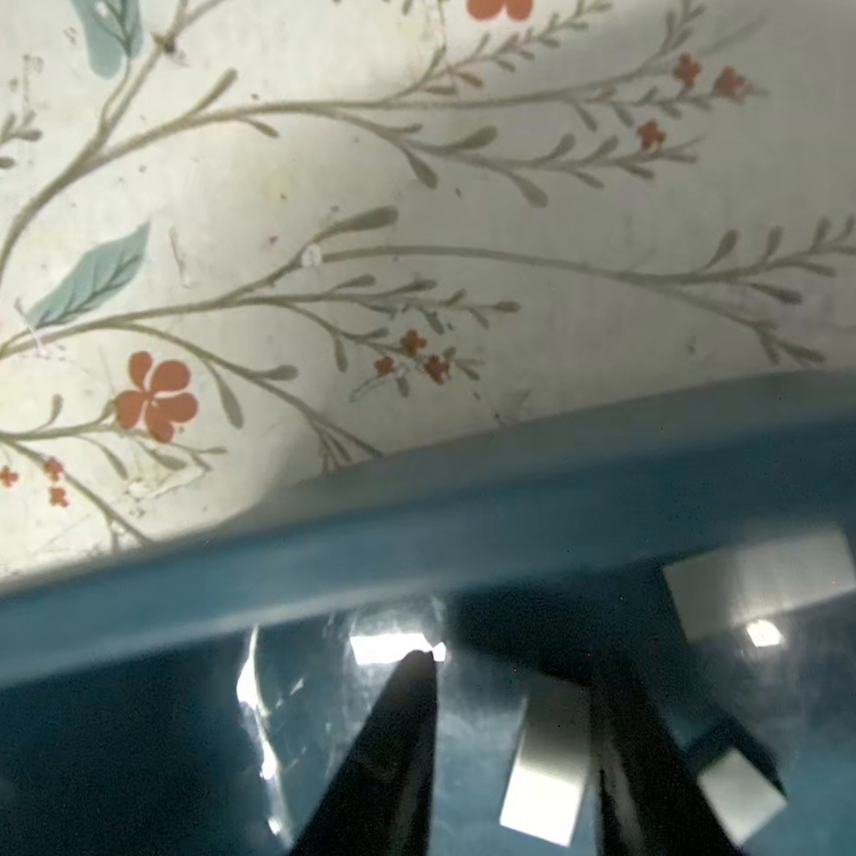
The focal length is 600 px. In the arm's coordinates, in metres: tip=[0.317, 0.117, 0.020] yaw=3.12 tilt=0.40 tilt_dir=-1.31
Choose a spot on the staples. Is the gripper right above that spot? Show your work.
Staples: at (546, 756)
Where the gripper would land: (512, 659)
Gap right in the picture ≈ 0.006 m
Gap up in the picture ≈ -0.015 m
Picture right, in the arm's axes = (cos(yaw), sin(yaw)) = (cos(3.12), sin(3.12)) = (-1.000, 0.022)
Picture up, in the arm's axes = (-sin(yaw), cos(yaw)) = (-0.022, -1.000)
Move = gap right * picture right + gap up * picture up = 0.006 * (-1.000, 0.022) + (-0.015) * (-0.022, -1.000) = (-0.006, 0.015) m
Target = tip + move = (0.317, 0.117) + (-0.006, 0.015) = (0.311, 0.132) m
Length of the move = sqrt((-0.006)^2 + 0.015^2) = 0.016 m
Lined up (within 0.02 m)? 0.016 < 0.02, so yes
